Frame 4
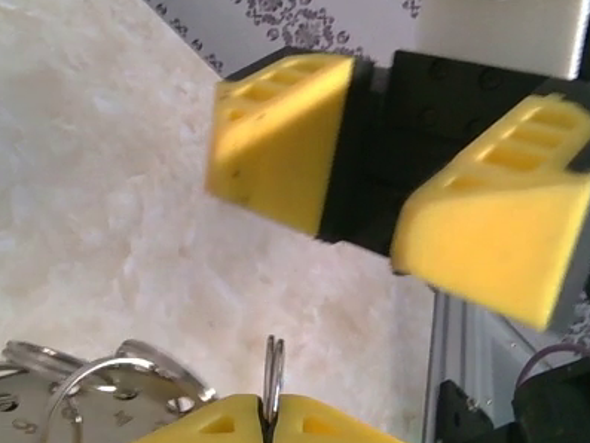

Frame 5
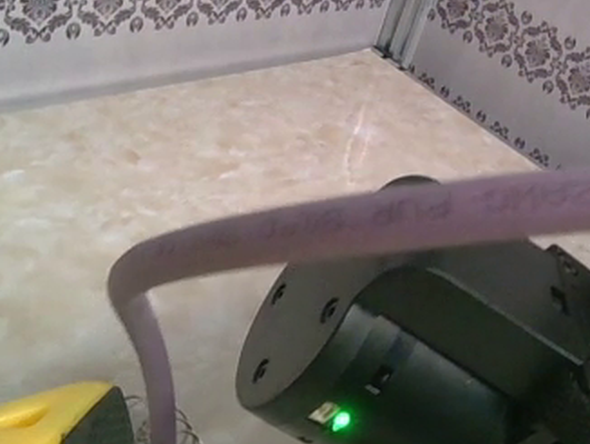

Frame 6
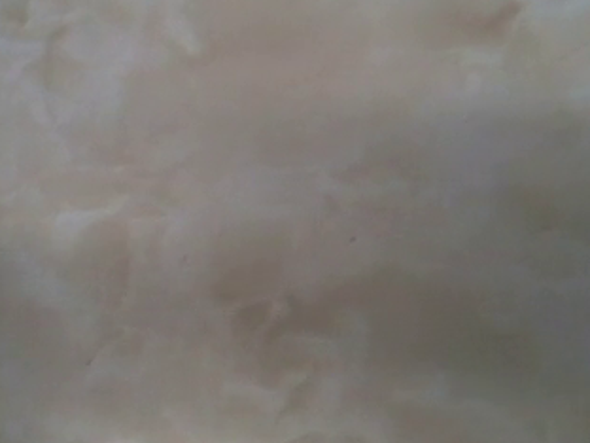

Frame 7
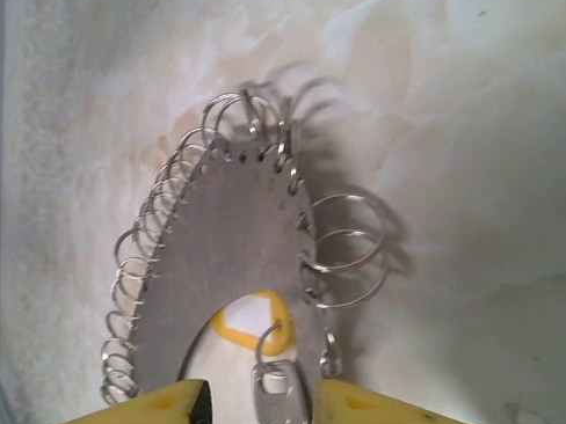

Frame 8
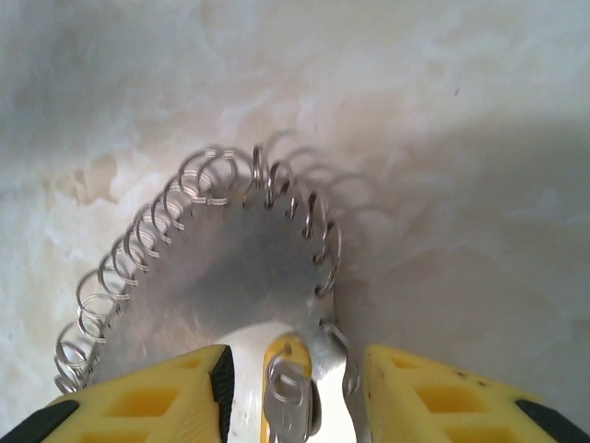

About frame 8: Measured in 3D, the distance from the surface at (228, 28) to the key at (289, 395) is 145mm.
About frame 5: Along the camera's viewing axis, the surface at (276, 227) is 96mm out.
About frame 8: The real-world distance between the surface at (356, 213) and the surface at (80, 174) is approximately 166mm.
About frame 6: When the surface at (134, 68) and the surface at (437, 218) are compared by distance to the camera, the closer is the surface at (437, 218).
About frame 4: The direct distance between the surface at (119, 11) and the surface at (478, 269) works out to 533mm.
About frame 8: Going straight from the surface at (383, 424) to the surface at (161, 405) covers 45mm.
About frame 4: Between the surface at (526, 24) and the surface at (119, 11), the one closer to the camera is the surface at (526, 24).
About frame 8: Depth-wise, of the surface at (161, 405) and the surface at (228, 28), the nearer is the surface at (161, 405).
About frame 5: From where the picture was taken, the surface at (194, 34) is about 690mm away.
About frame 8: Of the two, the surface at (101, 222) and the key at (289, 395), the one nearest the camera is the key at (289, 395).
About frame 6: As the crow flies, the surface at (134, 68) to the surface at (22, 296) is 74mm.
